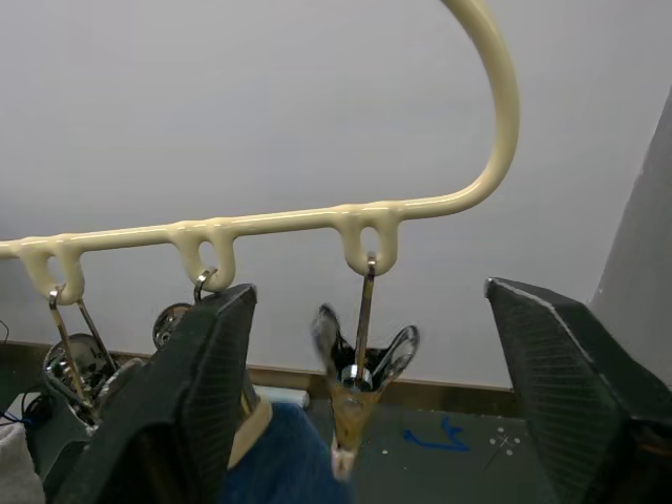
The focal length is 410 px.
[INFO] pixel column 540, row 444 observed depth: 3.1 inches.
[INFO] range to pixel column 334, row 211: 4.9 inches.
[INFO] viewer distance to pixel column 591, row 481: 2.6 inches.
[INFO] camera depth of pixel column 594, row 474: 2.6 inches.
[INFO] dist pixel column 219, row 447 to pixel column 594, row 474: 2.5 inches.
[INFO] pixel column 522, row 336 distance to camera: 3.5 inches.
